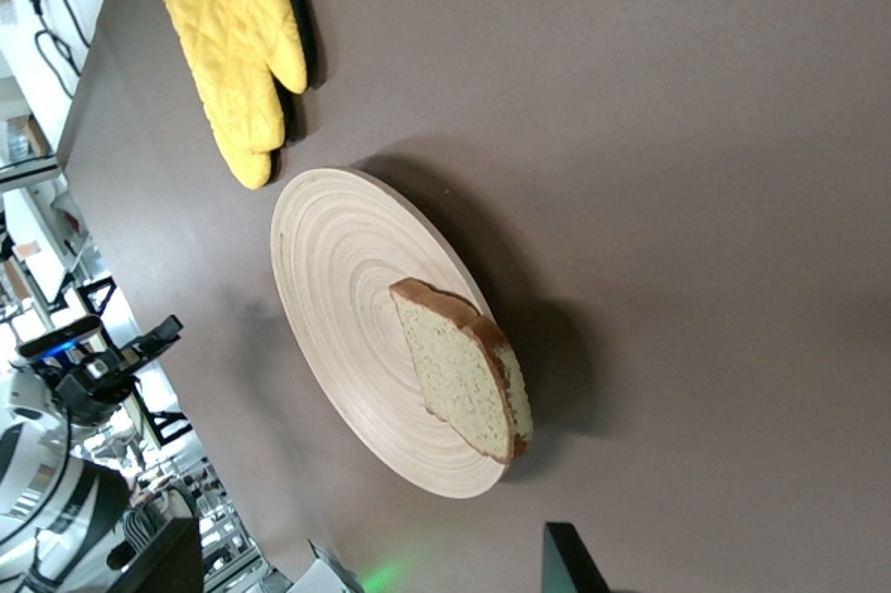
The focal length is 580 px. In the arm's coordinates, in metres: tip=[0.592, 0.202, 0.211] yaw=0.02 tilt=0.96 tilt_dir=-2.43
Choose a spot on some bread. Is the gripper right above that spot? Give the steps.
Bread: at (460, 369)
Going straight down, the gripper lands at: (715, 260)
Offset right in the picture ≈ -0.105 m
Offset up in the picture ≈ -0.104 m
Picture right, in the arm's axes = (cos(yaw), sin(yaw)) = (cos(0.02), sin(0.02)) = (1.000, 0.020)
Picture up, in the arm's axes = (-sin(yaw), cos(yaw)) = (-0.020, 1.000)
Move = offset right × picture right + offset up × picture up = -0.105 × (1.000, 0.020) + (-0.104) × (-0.020, 1.000) = (-0.103, -0.106) m
Goal = tip + move = (0.592, 0.202) + (-0.103, -0.106) = (0.489, 0.096) m
Distance to move = √((-0.103)² + (-0.106)²) = 0.148 m
Lined up (within 0.02 m)? 0.148 ≥ 0.02, so no
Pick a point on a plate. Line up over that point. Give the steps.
Plate: at (337, 306)
Going straight down, the gripper lands at: (715, 260)
Offset right in the picture ≈ -0.299 m
Offset up in the picture ≈ -0.180 m
Picture right, in the arm's axes = (cos(yaw), sin(yaw)) = (cos(0.02), sin(0.02)) = (1.000, 0.020)
Picture up, in the arm's axes = (-sin(yaw), cos(yaw)) = (-0.020, 1.000)
Move = offset right × picture right + offset up × picture up = -0.299 × (1.000, 0.020) + (-0.180) × (-0.020, 1.000) = (-0.295, -0.186) m
Goal = tip + move = (0.592, 0.202) + (-0.295, -0.186) = (0.297, 0.016) m
Distance to move = √((-0.295)² + (-0.186)²) = 0.349 m
Already lined up (within 0.02 m)? 0.349 ≥ 0.02, so no
